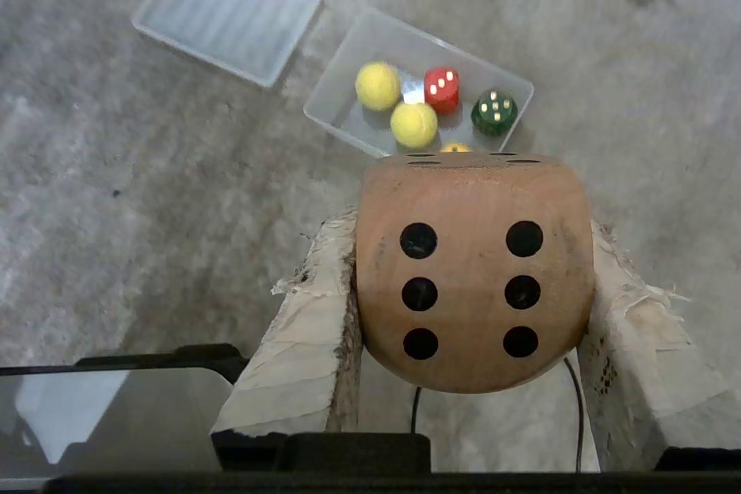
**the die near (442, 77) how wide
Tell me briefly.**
4.9 cm or so.

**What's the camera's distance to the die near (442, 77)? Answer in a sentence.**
It's 60.7 cm away.

